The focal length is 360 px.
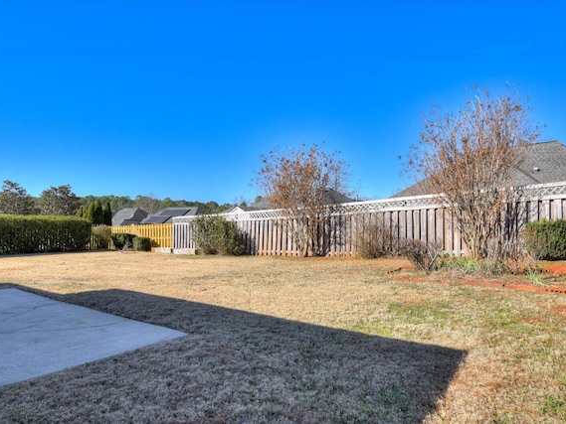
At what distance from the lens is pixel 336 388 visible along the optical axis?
231cm

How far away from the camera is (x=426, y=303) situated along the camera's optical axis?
4.55m

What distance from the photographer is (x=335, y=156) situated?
13.2 metres

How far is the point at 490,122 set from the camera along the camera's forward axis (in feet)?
27.0

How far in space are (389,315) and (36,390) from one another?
3.35 metres

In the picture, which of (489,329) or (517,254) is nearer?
(489,329)

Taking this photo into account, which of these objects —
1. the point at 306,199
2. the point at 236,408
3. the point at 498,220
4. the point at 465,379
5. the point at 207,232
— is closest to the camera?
the point at 236,408

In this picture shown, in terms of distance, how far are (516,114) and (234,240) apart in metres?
10.4

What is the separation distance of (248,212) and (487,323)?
12.2 metres

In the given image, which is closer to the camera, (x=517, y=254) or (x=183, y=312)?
(x=183, y=312)

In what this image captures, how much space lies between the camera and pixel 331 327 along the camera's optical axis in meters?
3.75

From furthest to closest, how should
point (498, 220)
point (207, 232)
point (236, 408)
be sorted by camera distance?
1. point (207, 232)
2. point (498, 220)
3. point (236, 408)

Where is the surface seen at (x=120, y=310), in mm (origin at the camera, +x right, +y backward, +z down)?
(-2067, -4592, 1254)

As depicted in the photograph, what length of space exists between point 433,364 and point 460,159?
22.6 ft

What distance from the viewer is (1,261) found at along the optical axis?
13.0m

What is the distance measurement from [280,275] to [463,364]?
5407mm

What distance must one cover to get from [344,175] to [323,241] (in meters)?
2.74

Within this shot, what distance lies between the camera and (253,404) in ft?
6.86

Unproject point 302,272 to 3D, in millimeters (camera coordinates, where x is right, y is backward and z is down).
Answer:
(457, -8369, 1406)

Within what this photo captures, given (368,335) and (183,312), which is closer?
(368,335)

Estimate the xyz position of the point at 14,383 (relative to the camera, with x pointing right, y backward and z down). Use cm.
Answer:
(-176, -236, 113)

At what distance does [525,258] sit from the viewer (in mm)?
6305

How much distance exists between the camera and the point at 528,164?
1542 cm
